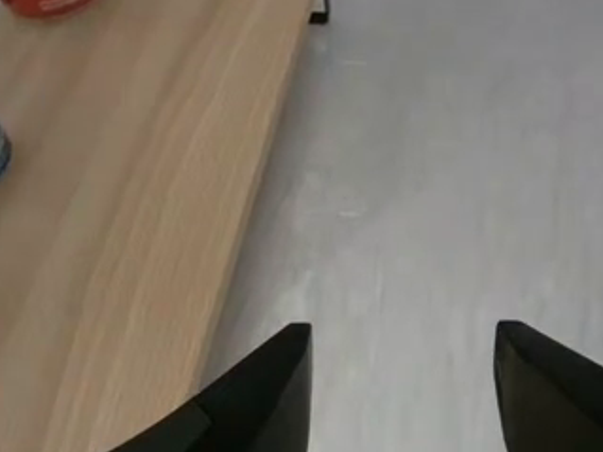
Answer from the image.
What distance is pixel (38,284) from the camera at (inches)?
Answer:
11.2 in
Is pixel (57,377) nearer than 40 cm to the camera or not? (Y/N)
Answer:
Y
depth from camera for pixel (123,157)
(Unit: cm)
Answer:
31.9 cm
